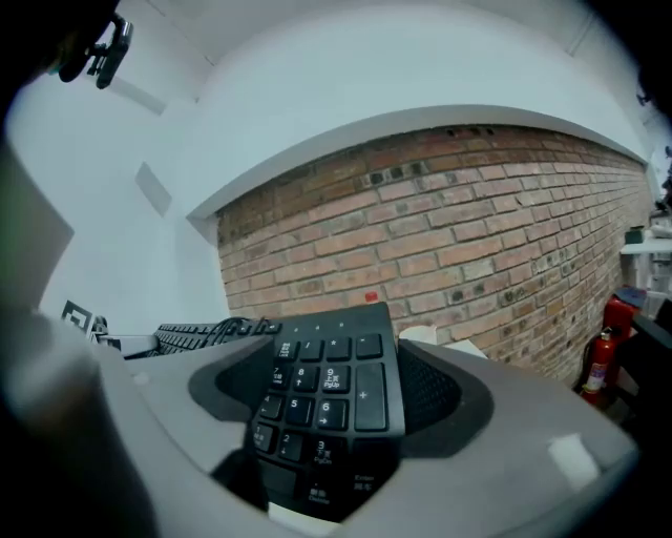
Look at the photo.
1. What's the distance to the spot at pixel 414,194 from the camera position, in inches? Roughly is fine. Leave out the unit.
17
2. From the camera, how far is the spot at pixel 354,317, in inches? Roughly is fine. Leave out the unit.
4
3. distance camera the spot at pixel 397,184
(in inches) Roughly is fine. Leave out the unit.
18
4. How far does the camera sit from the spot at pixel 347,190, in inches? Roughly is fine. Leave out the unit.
19
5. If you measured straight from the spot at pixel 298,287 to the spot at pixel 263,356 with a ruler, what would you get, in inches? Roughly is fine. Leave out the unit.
18
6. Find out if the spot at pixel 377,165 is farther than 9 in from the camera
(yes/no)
yes
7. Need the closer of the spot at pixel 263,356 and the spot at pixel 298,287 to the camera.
spot at pixel 263,356
